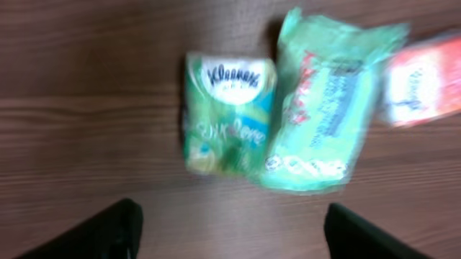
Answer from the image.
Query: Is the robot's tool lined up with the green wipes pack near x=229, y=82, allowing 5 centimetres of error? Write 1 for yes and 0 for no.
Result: 1
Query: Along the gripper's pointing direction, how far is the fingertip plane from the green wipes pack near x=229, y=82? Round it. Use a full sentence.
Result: Measured along the approach axis, the fingertips are short of the green wipes pack near x=229, y=82 by 6 centimetres.
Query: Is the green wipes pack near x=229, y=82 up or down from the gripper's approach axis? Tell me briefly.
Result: Move the gripper up.
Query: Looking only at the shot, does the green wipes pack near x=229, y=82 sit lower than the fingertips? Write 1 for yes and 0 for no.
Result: 0.
